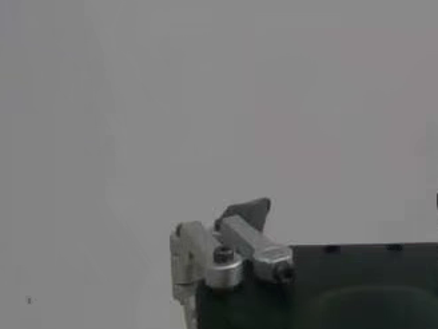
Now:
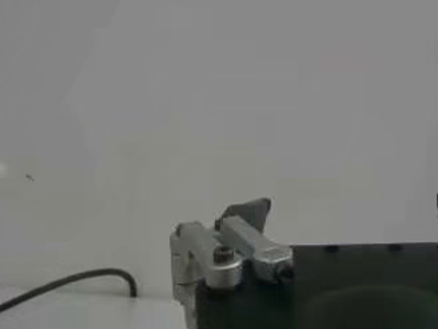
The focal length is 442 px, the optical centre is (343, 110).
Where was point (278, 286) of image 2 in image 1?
on the gripper
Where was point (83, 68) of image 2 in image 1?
[103, 181]
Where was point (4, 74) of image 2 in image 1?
[23, 181]
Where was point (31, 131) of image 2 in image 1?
[39, 247]
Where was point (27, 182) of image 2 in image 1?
[25, 306]
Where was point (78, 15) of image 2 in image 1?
[105, 122]
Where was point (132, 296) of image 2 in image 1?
out of view
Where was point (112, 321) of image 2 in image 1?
out of view
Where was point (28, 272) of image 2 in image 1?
out of view
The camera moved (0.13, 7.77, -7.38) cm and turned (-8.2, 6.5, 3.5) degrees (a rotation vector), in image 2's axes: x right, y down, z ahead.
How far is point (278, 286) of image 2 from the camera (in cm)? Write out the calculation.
Match in image 1: it moves with the camera, so can't triangulate
Depth ≈ 14.2 cm
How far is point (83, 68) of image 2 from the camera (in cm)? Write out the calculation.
Match in image 1: (103, 181)
Lens distortion: small
With the camera's turn undone = (103, 181) rotated by (8.2, -6.5, -3.5) degrees = (41, 137)
Shift in y = 137 − 68 = 69 px
Pixels from centre = 137 − 110 = 27 px
Depth = (focal length × move down − pixels from centre × move ahead) / shift = (442 × 7.77 − 27 × (-7.38)) / 69 = (3434.34 − (-199.26)) / 69 = 3633.6 / 69 = 52.7 cm
